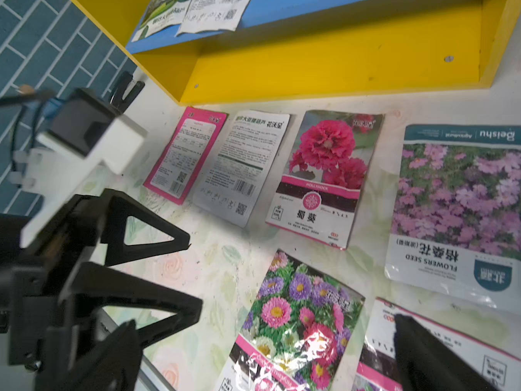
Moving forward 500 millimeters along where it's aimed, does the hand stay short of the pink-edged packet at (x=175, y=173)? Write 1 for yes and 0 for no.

0

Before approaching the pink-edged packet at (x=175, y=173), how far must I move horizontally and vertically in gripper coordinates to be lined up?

157 millimeters to the left and 113 millimeters down.

